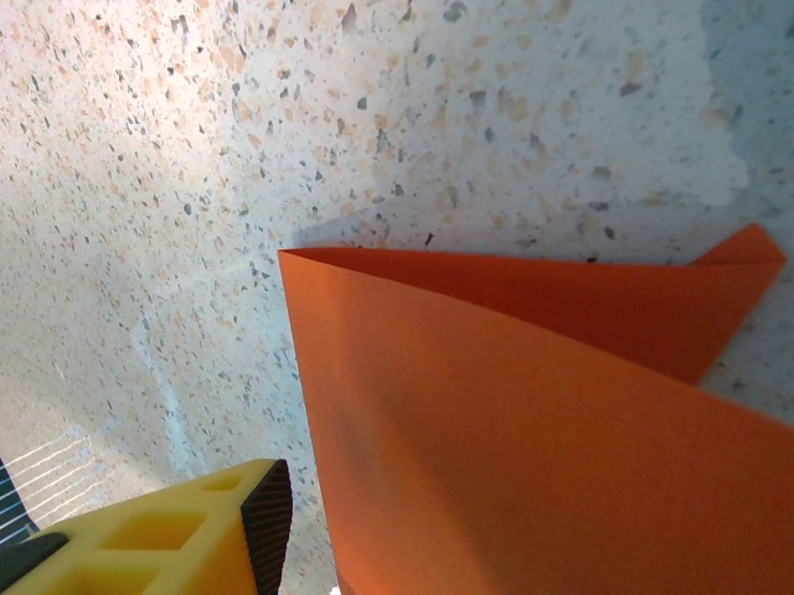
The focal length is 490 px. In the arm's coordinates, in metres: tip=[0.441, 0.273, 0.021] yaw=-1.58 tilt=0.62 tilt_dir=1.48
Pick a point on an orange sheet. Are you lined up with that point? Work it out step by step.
Orange sheet: at (516, 436)
Where the gripper would land if it went straight down: (424, 463)
Error right in the picture ≈ 0.018 m
Error up in the picture ≈ 0.016 m
Picture right, in the arm's axes = (cos(yaw), sin(yaw)) = (cos(-1.58), sin(-1.58)) = (-0.009, -1.000)
Picture up, in the arm's axes = (-sin(yaw), cos(yaw)) = (1.000, -0.009)
Move = error right · picture right + error up · picture up = 0.018 · (-0.009, -1.000) + 0.016 · (1.000, -0.009) = (0.016, -0.018) m
Goal = tip + move = (0.441, 0.273) + (0.016, -0.018) = (0.457, 0.255) m
Length of the move = √(0.016² + (-0.018)²) = 0.024 m
Lined up (within 0.02 m)? 0.024 ≥ 0.02, so no
